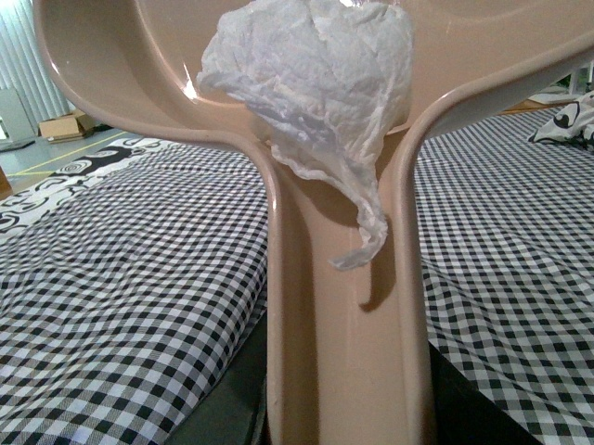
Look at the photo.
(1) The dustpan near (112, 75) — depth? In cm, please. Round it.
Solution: That's 16 centimetres.
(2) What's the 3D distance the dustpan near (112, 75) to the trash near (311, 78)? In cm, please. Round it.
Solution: It's about 12 centimetres.
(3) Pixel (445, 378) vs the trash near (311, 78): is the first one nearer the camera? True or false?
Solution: true
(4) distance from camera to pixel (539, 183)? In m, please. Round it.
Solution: 0.83 metres from the camera.
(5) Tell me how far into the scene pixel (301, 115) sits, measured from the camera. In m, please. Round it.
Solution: I'd say 0.09 metres.
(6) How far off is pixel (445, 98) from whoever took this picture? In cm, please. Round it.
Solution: Close to 8 centimetres.
